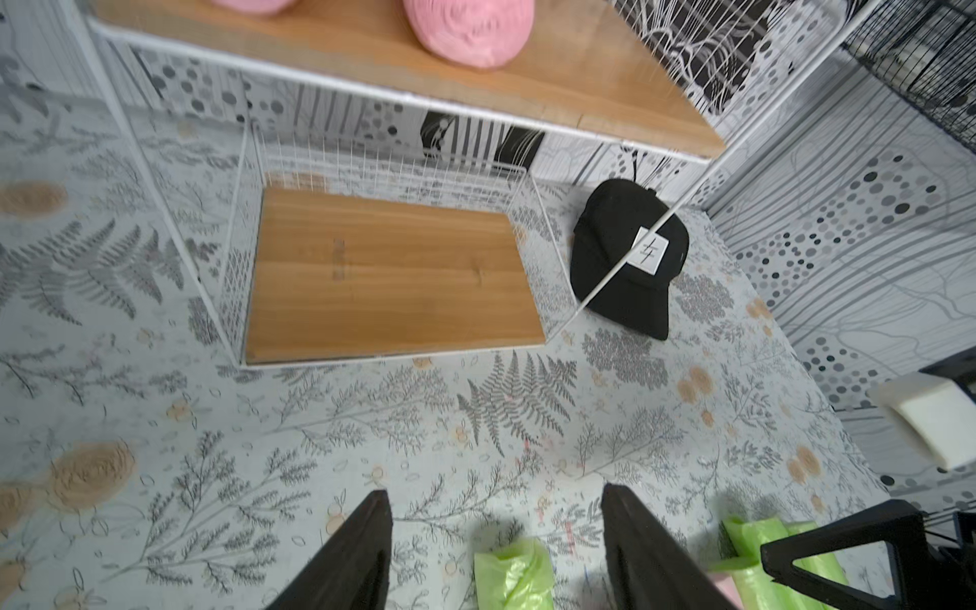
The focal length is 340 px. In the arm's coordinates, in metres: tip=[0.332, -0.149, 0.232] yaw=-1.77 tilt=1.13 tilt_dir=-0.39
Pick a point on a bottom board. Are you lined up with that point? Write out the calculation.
Bottom board: pixel (381, 278)
Where the gripper would land if it went straight down: (389, 545)
Offset right in the image ≈ -0.049 m
Offset up in the image ≈ 0.224 m
Image right, in the arm's axes = (cos(yaw), sin(yaw)) = (cos(-1.77), sin(-1.77)) = (-0.198, -0.980)
Image up, in the arm's axes = (-sin(yaw), cos(yaw)) = (0.980, -0.198)
Move = offset right × image right + offset up × image up = -0.049 × (-0.198, -0.980) + 0.224 × (0.980, -0.198) = (0.229, 0.004) m
Target = tip + move = (0.332, -0.149) + (0.229, 0.004) = (0.561, -0.145) m
Distance to move = √(0.229² + 0.004²) = 0.229 m
Lined up (within 0.02 m)? 0.229 ≥ 0.02, so no
